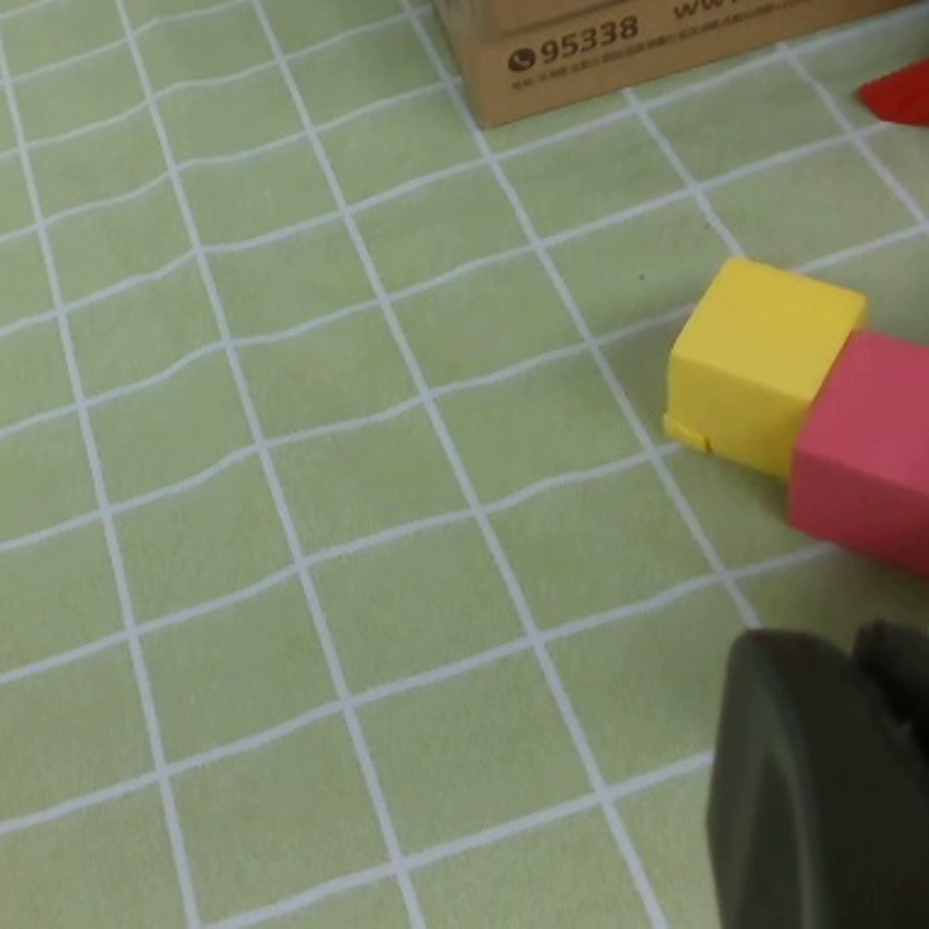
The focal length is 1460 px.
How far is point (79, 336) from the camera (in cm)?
44.8
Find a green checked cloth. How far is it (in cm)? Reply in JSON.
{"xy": [297, 587], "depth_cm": 37.9}
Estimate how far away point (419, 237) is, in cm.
44.6
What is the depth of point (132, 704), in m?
0.368
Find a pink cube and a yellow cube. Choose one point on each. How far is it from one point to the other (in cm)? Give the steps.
Pink cube: at (903, 419), depth ≈ 33.4 cm
Yellow cube: at (762, 339), depth ≈ 35.6 cm
Difference across the image ≈ 3.0 cm
Depth difference = 35.6 - 33.4 = 2.2 cm
Straight-line distance = √(difference across the image² + depth difference²) = √(3.0² + 2.2²) = 3.7 cm
